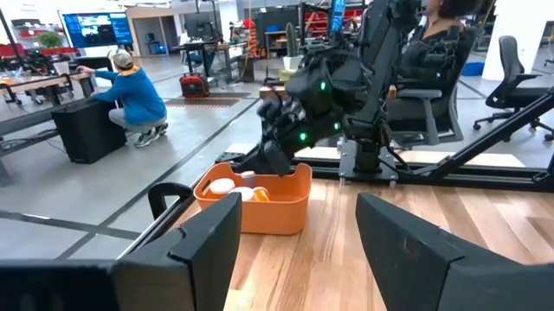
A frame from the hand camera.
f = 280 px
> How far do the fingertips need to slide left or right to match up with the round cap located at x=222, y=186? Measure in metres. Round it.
0.12 metres to the left
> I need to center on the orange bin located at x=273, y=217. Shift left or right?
left
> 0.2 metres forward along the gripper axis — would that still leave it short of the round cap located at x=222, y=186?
yes
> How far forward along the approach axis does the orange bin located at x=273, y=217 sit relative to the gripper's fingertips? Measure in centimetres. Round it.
approximately 30 centimetres
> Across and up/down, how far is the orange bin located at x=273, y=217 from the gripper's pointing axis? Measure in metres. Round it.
0.02 metres to the left / 0.19 metres down
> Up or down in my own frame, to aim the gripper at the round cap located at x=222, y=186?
down
